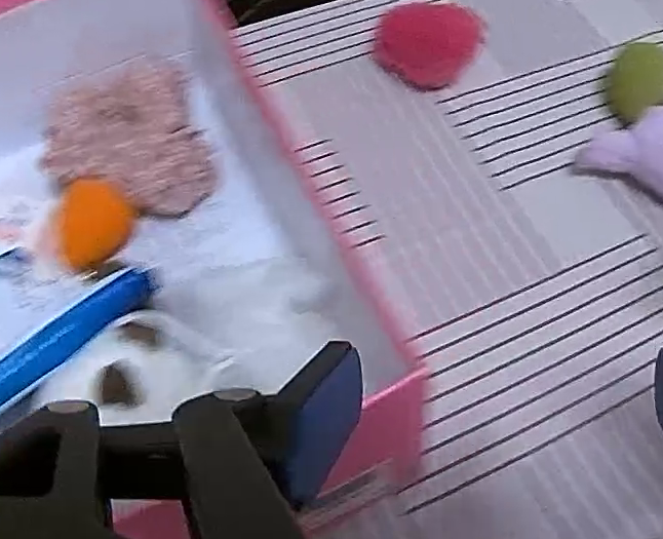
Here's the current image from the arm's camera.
Find a striped table. Give the pixel, then the depth in centimetres.
x=595, y=326, 35.6 cm

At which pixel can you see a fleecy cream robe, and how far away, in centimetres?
I can't find the fleecy cream robe in this picture.

At which pixel can you see a green soft ball, and how far away, in centimetres?
x=638, y=82, 41.1 cm

Which one is deeper in the image, pixel x=206, y=236 or pixel x=495, y=414?
Pixel x=206, y=236 is the more distant one.

